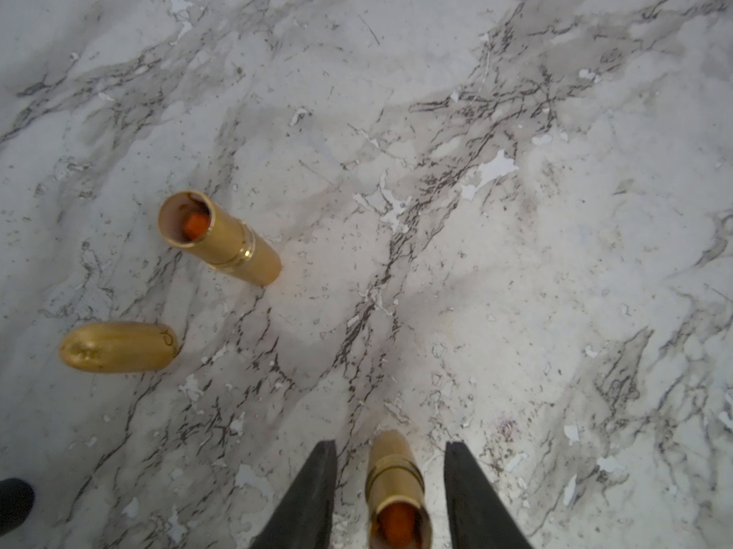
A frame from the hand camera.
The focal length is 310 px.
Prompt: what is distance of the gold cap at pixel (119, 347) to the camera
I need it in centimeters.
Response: 11.5 cm

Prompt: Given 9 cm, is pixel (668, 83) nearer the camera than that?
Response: No

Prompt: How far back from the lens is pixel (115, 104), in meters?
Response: 0.166 m

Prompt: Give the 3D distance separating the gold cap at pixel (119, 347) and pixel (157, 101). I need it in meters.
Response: 0.119 m

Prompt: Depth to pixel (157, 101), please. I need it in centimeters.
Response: 16.6 cm

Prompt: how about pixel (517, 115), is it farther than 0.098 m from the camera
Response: Yes

